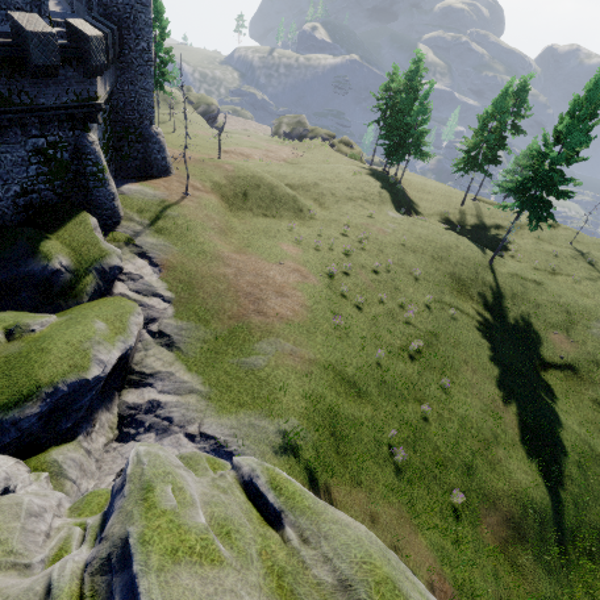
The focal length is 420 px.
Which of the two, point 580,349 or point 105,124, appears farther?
point 580,349

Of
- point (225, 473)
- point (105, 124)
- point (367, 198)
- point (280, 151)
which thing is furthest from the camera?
point (280, 151)

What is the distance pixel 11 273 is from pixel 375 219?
29785 mm

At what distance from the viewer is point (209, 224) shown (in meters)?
28.8

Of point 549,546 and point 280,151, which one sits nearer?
point 549,546

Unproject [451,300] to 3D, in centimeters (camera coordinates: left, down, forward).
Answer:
(-1118, 20, 3261)

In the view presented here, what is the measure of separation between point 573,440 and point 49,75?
33691mm

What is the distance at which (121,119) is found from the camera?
104ft

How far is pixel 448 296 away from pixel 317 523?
2968 cm

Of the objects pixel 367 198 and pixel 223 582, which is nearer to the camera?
pixel 223 582

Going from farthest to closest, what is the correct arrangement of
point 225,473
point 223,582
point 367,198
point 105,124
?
point 367,198 > point 105,124 > point 225,473 > point 223,582

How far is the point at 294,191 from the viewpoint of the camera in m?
42.0

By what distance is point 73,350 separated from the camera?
47.3 ft

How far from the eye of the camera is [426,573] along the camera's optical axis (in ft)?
49.0

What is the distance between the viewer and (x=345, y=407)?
1848 centimetres

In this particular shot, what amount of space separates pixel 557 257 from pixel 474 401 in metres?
27.8

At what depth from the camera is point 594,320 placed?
35044 mm

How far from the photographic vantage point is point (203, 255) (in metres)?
25.2

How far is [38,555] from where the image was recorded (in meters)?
6.27

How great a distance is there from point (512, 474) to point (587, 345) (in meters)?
16.1

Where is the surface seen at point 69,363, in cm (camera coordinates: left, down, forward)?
(805, 223, 1386)

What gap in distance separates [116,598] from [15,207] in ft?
76.7

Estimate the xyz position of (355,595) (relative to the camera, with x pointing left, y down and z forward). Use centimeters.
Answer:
(-54, 290, 396)
